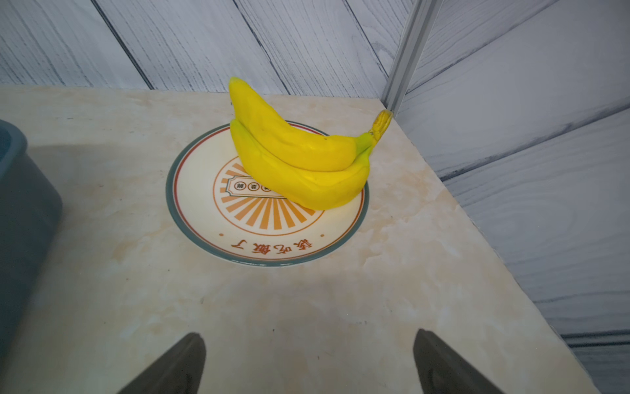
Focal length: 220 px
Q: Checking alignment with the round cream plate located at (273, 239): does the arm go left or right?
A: left
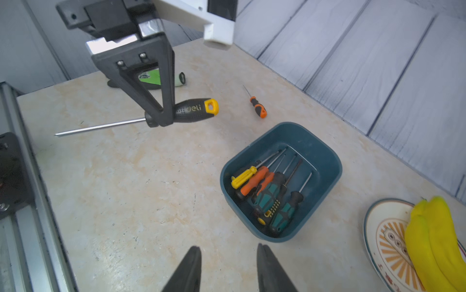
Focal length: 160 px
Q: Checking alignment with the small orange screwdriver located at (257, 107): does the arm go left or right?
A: right
